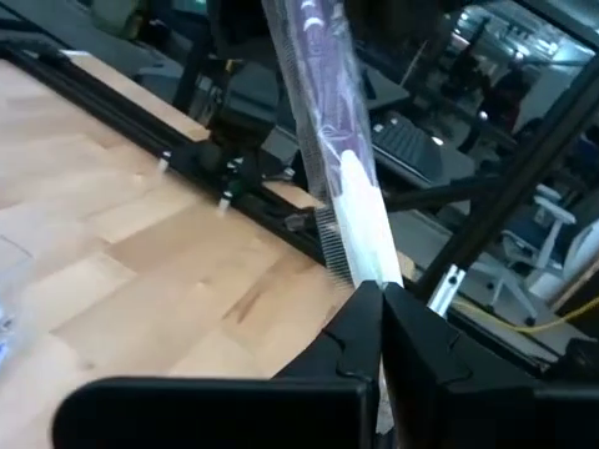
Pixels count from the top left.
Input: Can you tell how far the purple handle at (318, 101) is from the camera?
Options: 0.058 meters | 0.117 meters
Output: 0.117 meters
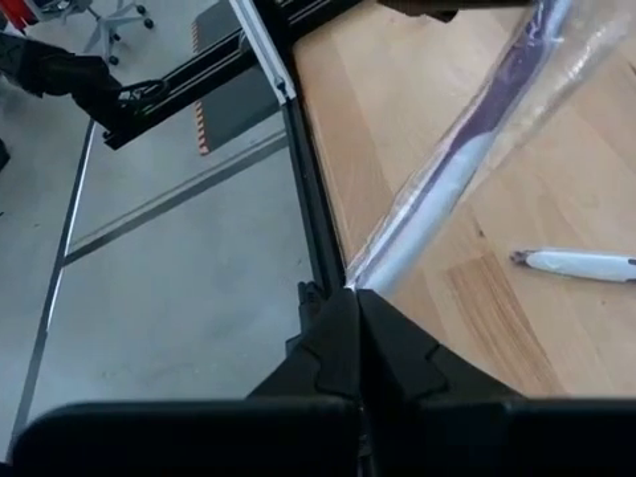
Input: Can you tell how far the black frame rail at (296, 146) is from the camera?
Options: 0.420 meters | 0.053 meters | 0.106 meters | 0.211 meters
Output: 0.420 meters
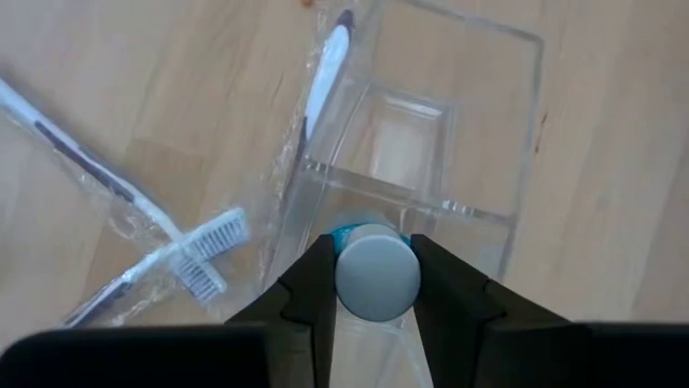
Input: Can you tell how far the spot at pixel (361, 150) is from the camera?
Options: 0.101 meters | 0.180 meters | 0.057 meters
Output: 0.180 meters
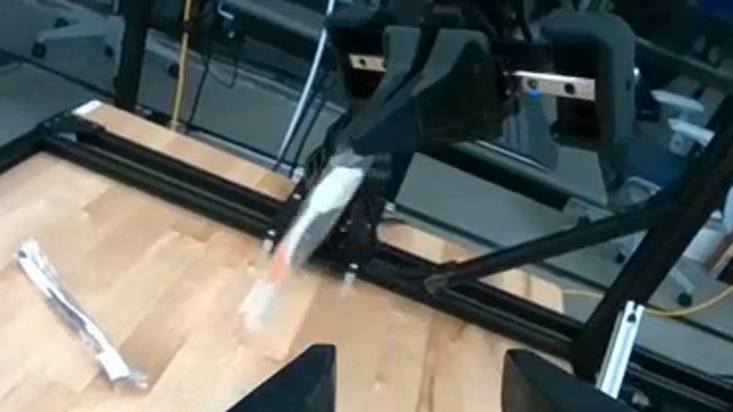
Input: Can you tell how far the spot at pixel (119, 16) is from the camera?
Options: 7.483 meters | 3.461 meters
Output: 3.461 meters
